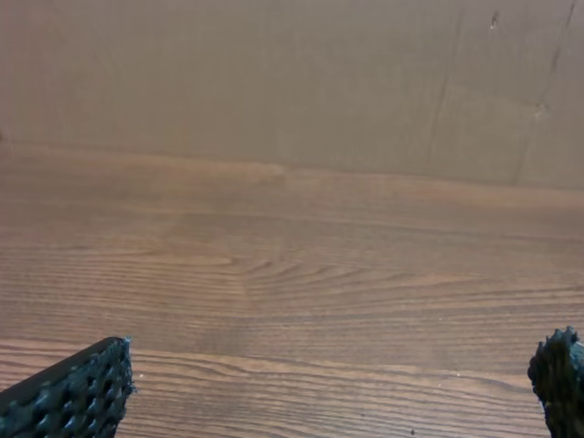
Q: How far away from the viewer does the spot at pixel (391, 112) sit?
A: 57.4 cm
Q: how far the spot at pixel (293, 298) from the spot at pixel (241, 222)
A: 14.3 cm
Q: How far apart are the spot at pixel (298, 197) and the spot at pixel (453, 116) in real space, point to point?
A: 26.4 cm
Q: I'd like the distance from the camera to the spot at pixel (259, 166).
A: 61.3 cm
